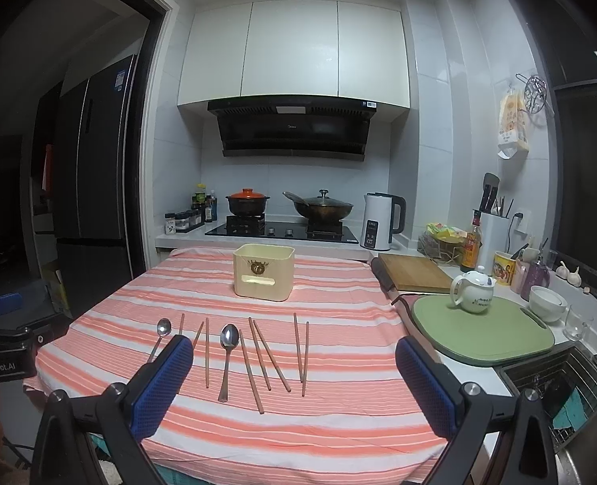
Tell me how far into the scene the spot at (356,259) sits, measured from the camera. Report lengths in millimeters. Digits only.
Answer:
1045
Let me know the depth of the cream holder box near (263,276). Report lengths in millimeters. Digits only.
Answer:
659
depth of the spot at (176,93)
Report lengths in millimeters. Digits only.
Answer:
1080
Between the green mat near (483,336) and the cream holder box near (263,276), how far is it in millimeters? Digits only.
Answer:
566
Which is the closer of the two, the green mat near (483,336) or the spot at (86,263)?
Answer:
green mat near (483,336)
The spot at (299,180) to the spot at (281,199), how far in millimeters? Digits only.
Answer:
172
